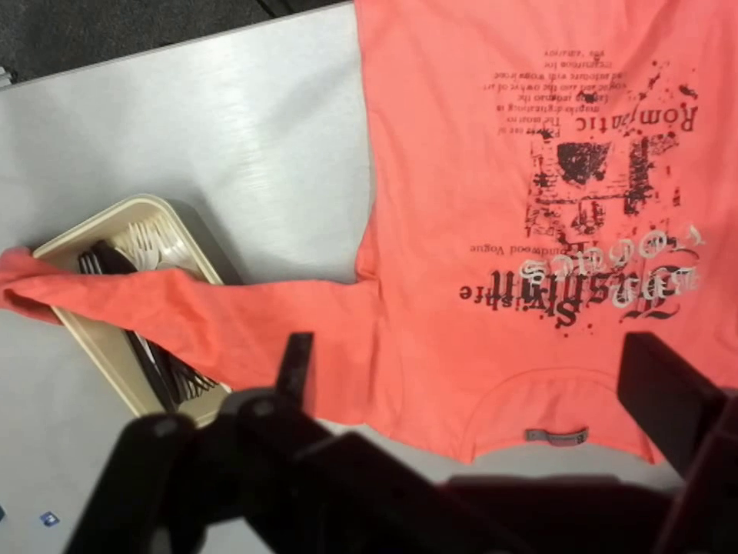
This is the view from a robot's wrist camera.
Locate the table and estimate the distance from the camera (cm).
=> 277,153, 49 centimetres
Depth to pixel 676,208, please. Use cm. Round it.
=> In this image, the depth of pixel 676,208 is roughly 50 centimetres.
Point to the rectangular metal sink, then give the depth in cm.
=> The camera can't see the rectangular metal sink from here.
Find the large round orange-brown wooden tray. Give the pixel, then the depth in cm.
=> I can't tell, because I don't see any large round orange-brown wooden tray.
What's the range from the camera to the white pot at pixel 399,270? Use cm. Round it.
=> I can't find the white pot in this picture.
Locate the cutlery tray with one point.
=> 107,346
